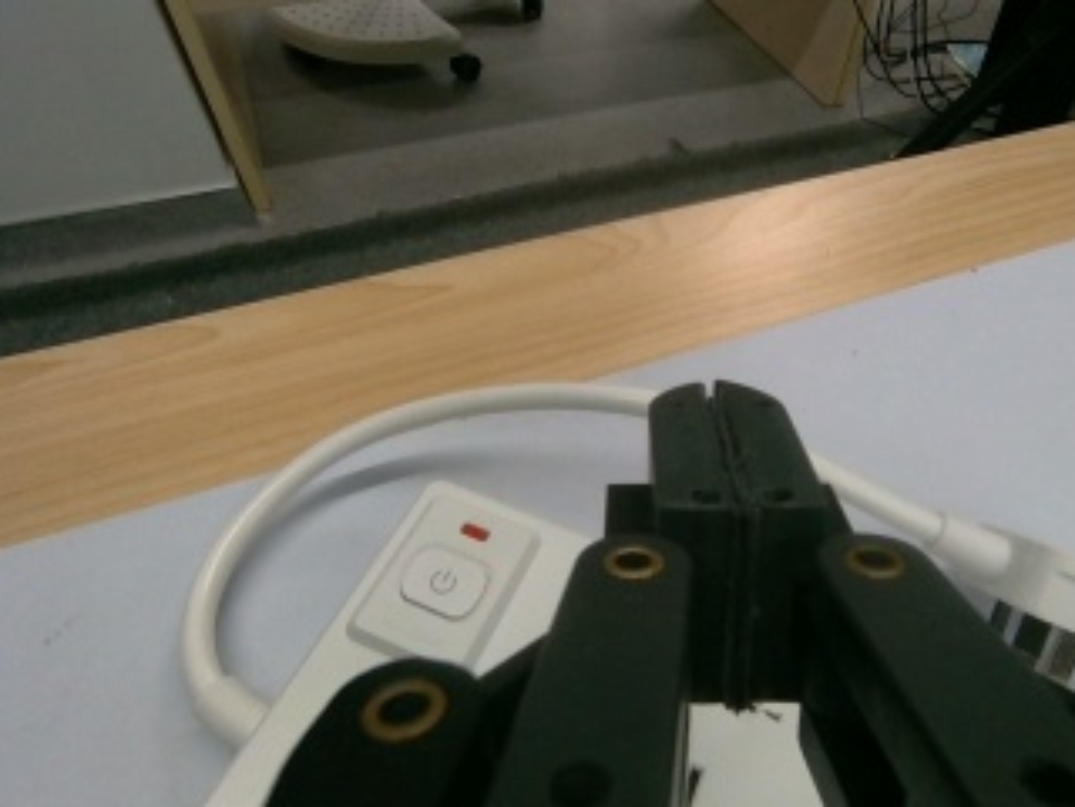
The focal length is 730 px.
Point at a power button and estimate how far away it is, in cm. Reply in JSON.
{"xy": [445, 580], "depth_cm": 16.3}
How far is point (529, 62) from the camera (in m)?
1.663
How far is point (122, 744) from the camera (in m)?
0.163
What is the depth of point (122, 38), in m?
1.048
